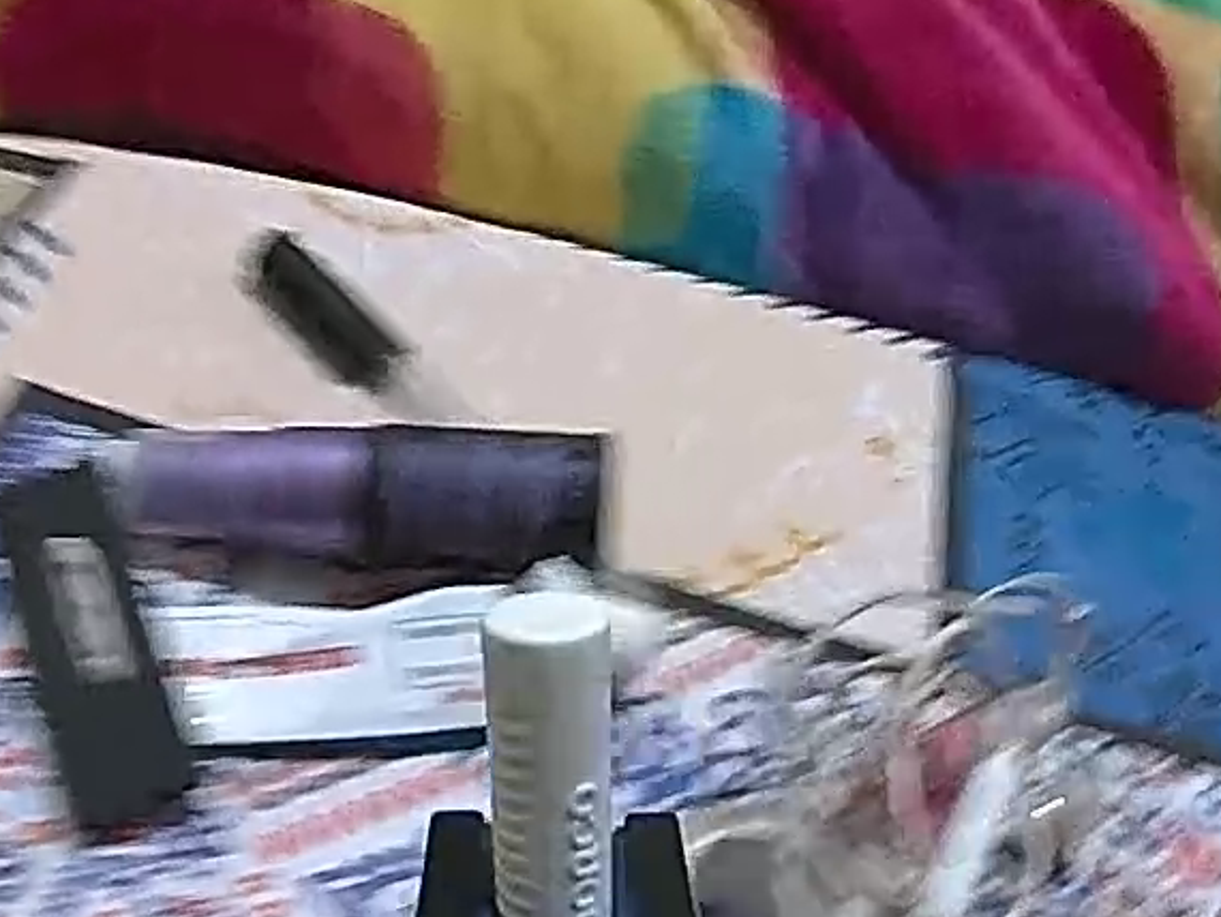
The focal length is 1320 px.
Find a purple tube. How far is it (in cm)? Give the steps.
Position in the image: (399, 493)
Edges: (111, 482), (603, 508)
Span in the image = sqrt((603 - 111)^2 + (508 - 482)^2) = 493 px
Real span: about 8.8 cm
Depth = focal length * real span / span in the image = 1320 * 8.8 / 493 = 23.6 cm
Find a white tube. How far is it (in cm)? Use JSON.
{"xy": [553, 813], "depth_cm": 9.1}
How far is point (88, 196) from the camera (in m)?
0.299
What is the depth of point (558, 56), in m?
0.361
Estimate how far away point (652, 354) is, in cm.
29.6
